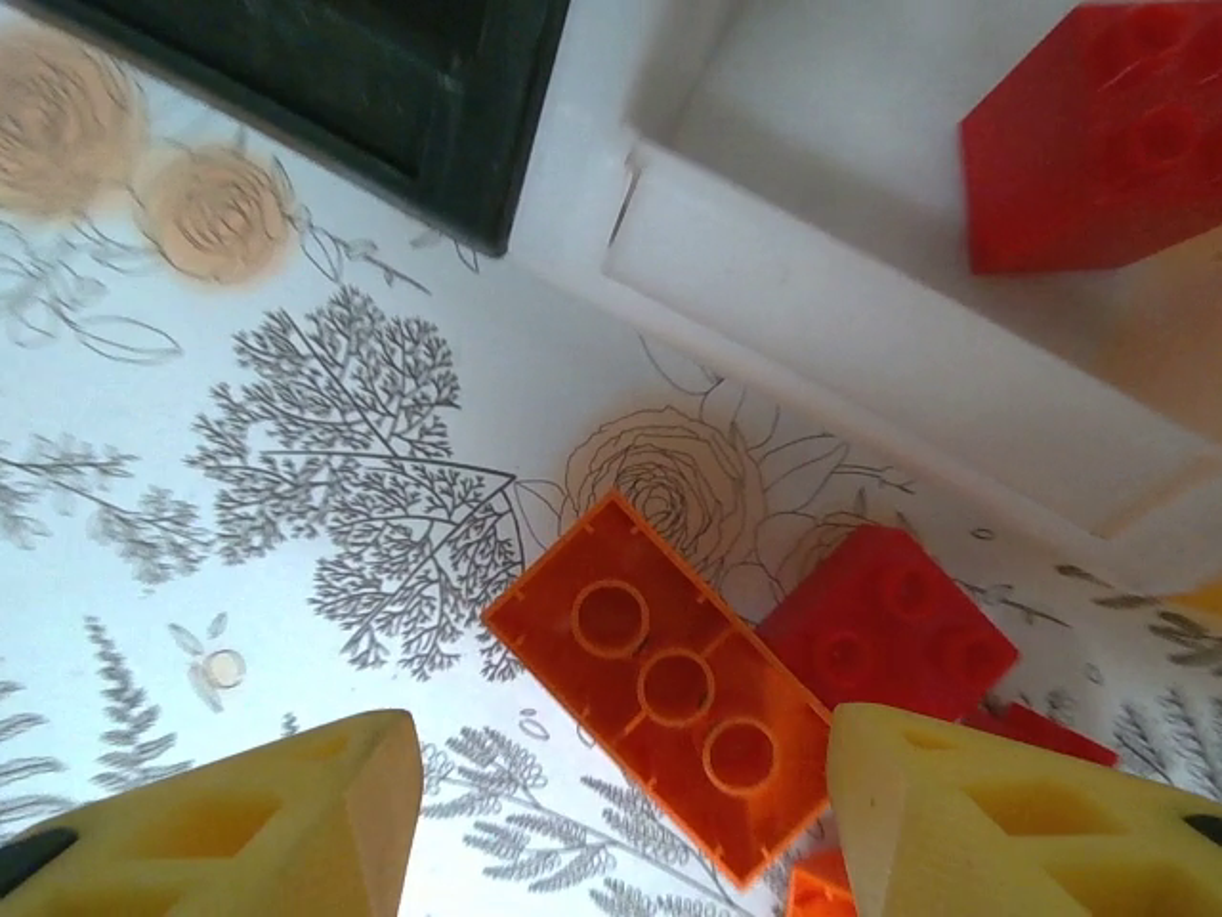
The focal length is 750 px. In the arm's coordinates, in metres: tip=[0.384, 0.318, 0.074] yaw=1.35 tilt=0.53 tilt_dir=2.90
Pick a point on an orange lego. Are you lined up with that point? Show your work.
Orange lego: pixel (613, 621)
Going straight down, the gripper lands at: (620, 686)
Error right in the image ≈ -0.001 m
Error up in the image ≈ 0.011 m
Image right, in the arm's axes = (cos(yaw), sin(yaw)) = (cos(1.35), sin(1.35)) = (0.219, 0.976)
Image up, in the arm's axes = (-sin(yaw), cos(yaw)) = (-0.976, 0.219)
Move = error right * image right + error up * image up = -0.001 * (0.219, 0.976) + 0.011 * (-0.976, 0.219) = (-0.011, 0.001) m
New position = tip + move = (0.384, 0.318) + (-0.011, 0.001) = (0.373, 0.319) m
Length of the move = sqrt((-0.011)^2 + 0.001^2) = 0.011 m
Lined up (within 0.02 m)? 0.011 < 0.02, so yes
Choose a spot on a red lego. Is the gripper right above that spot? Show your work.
Red lego: pixel (881, 629)
Going straight down, the gripper lands at: (620, 686)
Error right in the image ≈ 0.045 m
Error up in the image ≈ 0.008 m
Image right, in the arm's axes = (cos(yaw), sin(yaw)) = (cos(1.35), sin(1.35)) = (0.219, 0.976)
Image up, in the arm's axes = (-sin(yaw), cos(yaw)) = (-0.976, 0.219)
Move = error right * image right + error up * image up = 0.045 * (0.219, 0.976) + 0.008 * (-0.976, 0.219) = (0.002, 0.046) m
New position = tip + move = (0.384, 0.318) + (0.002, 0.046) = (0.386, 0.364) m
Length of the move = sqrt(0.002^2 + 0.046^2) = 0.046 m
Lined up (within 0.02 m)? 0.046 >= 0.02, so no
